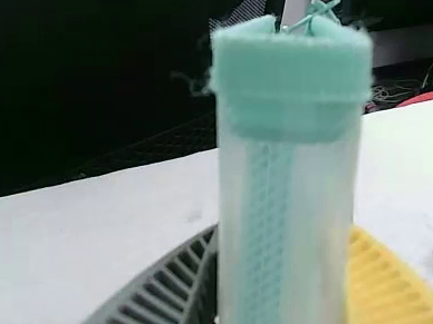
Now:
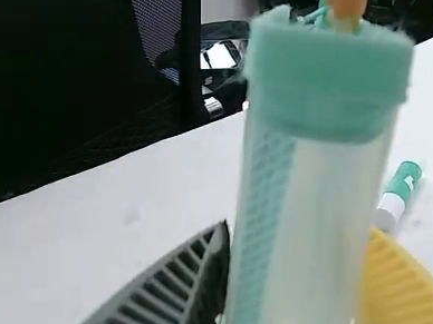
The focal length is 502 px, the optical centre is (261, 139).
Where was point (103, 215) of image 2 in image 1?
[167, 209]
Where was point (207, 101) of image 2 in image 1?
hidden
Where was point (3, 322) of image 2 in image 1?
[65, 296]
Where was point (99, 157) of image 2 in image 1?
[163, 152]
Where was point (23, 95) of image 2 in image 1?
[105, 83]
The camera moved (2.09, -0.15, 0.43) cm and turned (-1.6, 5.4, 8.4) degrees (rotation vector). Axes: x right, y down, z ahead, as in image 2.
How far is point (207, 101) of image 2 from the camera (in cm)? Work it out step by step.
Match in image 1: hidden, so can't triangulate
Estimated depth ≈ 96.7 cm
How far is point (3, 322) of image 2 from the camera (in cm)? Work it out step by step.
Match in image 1: (65, 296)
Lens distortion: small
Without the rotation = (65, 296) rotated by (1.6, -5.4, -8.4) degrees = (36, 318)
Parallax in x = 36 − 3 = 33 px
Pixels from centre = 36 − 261 = -225 px
Depth = (focal length × move right − pixels from centre × move ahead) / parallax = (502 × 2.09 − (-225) × 0.43) / 33 = (1049.18 − (-96.75)) / 33 = 1145.93 / 33 = 34.7 cm
